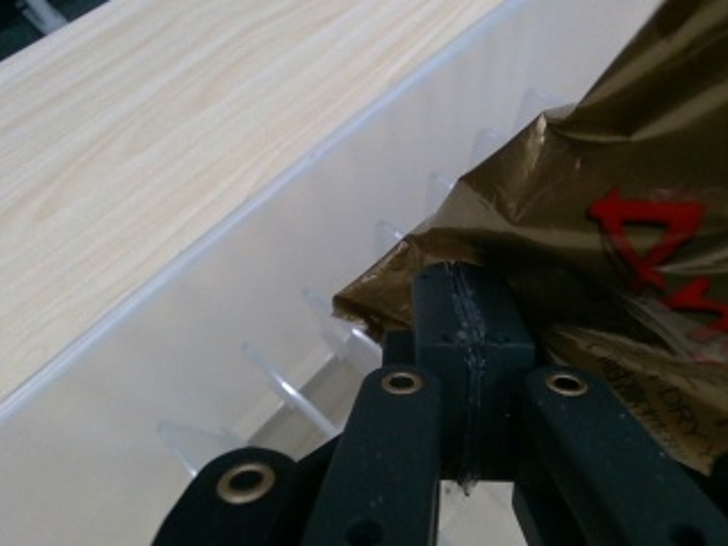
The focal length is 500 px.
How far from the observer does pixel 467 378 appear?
0.257 ft

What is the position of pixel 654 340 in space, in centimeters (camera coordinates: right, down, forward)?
(4.9, 1.1, 7.9)

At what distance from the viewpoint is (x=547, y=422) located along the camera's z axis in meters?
0.064

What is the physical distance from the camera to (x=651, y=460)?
54 millimetres

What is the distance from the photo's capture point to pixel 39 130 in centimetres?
27.6

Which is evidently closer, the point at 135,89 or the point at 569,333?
the point at 569,333

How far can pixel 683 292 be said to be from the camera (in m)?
0.072

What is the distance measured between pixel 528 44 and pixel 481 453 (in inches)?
6.02

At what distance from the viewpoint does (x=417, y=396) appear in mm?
69

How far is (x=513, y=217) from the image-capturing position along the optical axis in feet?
0.280

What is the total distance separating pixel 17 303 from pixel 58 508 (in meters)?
0.132

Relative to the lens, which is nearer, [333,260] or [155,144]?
[333,260]

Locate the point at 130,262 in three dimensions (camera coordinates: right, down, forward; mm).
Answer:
(-106, -5, 236)

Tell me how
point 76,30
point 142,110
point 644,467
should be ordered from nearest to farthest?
point 644,467 < point 142,110 < point 76,30

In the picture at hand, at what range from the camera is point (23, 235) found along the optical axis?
0.249m

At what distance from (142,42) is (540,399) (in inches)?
12.31

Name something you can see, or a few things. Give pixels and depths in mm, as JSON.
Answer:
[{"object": "gold bag", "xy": [710, 217], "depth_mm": 67}]

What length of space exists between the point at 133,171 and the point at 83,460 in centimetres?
16.4
